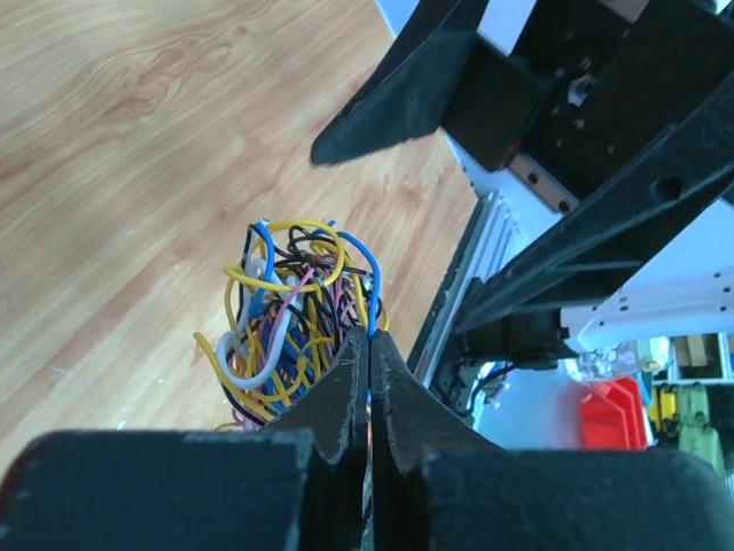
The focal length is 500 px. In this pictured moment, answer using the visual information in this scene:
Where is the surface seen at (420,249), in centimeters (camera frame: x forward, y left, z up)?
(63.0, -6.8, 3.3)

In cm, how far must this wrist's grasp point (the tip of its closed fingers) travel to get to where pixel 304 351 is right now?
3.7

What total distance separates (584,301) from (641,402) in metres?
0.993

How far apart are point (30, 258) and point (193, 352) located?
121 millimetres

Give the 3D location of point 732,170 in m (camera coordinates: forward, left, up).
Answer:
(0.150, -0.112, 0.032)

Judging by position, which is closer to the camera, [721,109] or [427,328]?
[721,109]

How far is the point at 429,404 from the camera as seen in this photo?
3.48 inches

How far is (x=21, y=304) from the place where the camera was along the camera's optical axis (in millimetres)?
285

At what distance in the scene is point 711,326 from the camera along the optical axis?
1.548ft

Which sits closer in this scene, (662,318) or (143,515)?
(143,515)

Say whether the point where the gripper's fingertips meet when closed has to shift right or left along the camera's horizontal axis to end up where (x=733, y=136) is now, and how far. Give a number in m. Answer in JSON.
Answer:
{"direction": "right", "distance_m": 0.109}

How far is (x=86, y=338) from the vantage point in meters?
0.309

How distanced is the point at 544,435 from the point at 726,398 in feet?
12.591

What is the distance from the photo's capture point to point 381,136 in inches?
8.90

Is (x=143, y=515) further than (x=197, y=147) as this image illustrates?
No

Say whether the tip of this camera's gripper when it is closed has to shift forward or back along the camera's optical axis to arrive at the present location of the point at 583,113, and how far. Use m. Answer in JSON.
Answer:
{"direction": "forward", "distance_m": 0.048}

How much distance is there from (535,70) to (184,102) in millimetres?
288

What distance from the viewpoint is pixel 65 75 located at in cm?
32.7

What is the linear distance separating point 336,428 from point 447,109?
20.5 centimetres

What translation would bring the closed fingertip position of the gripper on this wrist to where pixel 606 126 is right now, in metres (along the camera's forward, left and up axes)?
(0.043, -0.093, 0.077)

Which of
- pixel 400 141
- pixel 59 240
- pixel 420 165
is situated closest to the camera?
pixel 400 141

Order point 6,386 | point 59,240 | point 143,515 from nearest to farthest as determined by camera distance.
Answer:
point 143,515 → point 6,386 → point 59,240

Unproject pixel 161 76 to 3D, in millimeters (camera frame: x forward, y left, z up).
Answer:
(383, 158, 153)

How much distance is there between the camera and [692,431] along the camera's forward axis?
3591 mm

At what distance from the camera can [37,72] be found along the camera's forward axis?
1.029 ft

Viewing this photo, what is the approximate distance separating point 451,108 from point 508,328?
416 millimetres

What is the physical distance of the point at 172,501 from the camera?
3.1 cm
